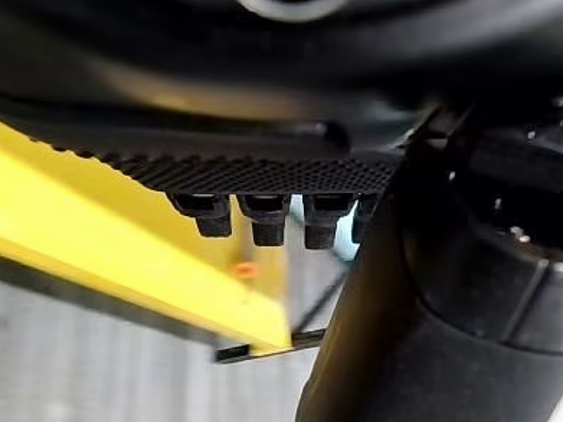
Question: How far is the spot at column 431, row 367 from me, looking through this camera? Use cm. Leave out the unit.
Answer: 5.8

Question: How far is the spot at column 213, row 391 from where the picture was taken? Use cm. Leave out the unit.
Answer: 90.5

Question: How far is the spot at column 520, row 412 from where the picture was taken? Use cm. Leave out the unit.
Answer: 5.8

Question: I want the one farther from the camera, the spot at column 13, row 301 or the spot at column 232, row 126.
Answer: spot at column 13, row 301

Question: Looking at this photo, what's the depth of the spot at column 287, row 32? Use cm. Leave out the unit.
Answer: 5.5

